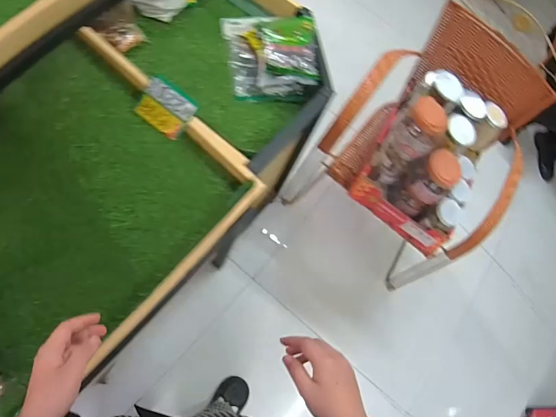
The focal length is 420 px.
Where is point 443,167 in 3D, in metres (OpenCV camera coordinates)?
(0.420, -0.102, 1.002)

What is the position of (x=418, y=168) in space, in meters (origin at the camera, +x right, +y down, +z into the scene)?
(0.367, -0.102, 1.050)

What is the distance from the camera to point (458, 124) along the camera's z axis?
102.7 cm

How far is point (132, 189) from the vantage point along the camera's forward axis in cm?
82.6

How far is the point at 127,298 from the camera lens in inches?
29.95

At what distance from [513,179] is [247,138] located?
77.9 centimetres

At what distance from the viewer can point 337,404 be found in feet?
1.39

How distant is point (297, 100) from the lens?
1.10 meters

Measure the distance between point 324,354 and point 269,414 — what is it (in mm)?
1062

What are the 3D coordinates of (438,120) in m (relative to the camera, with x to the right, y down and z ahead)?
(0.404, -0.212, 0.975)

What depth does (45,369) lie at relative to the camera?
0.34 metres

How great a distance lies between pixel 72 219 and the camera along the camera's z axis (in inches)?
30.22

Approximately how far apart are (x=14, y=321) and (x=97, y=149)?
15.59 inches

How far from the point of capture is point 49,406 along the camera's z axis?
32.2 centimetres

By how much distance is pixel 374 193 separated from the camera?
3.682 feet
